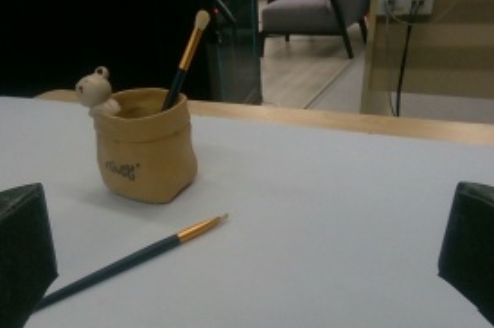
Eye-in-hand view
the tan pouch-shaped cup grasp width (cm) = 7.6
